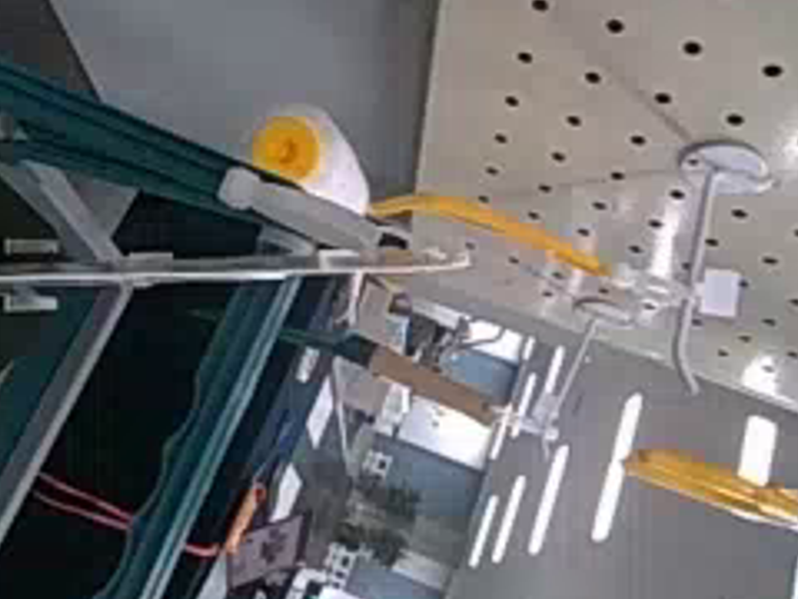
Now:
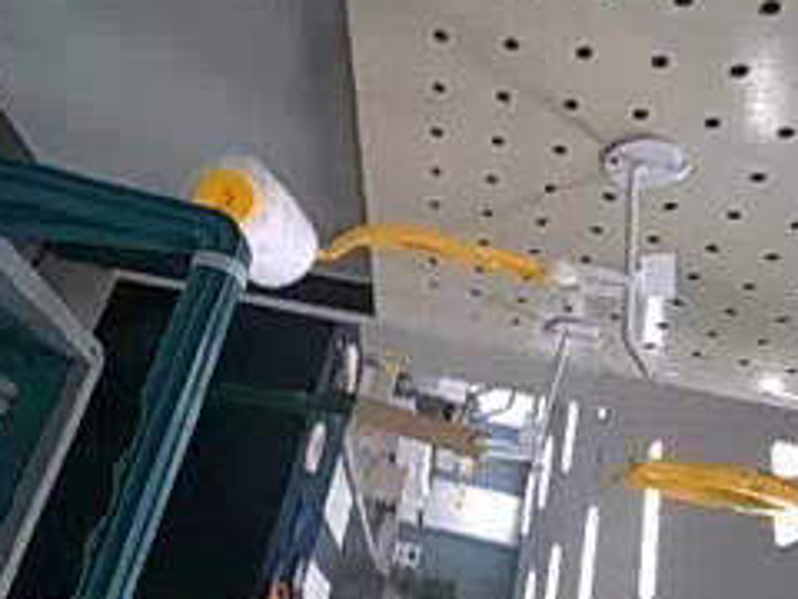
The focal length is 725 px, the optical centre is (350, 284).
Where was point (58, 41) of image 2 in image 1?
out of view
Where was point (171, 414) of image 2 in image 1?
[224, 399]
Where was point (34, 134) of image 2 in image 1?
[79, 27]
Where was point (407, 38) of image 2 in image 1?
[503, 1]
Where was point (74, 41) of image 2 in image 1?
out of view
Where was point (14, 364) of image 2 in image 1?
hidden
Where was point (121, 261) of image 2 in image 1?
hidden
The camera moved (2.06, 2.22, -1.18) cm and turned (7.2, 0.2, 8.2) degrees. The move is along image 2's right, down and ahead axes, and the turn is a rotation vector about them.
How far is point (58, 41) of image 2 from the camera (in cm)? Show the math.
Same point in image 1: out of view, so can't triangulate
Estimated depth ≈ 39.5 cm
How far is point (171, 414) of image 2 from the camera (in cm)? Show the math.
Same point in image 1: (224, 399)
Lens distortion: small
With the camera's turn undone = (224, 399) rotated by (-7.2, -0.2, -8.2) degrees = (242, 512)
Parallax in y = 512 - 414 = 98 px
Pixels from centre = 512 - 284 = 228 px
Depth = (focal length × move down - pixels from centre × move ahead) / parallax = (725 × 2.22 - 228 × (-1.18)) / 98 = (1609.5 - (-269.04)) / 98 = 1878.54 / 98 = 19.2 cm
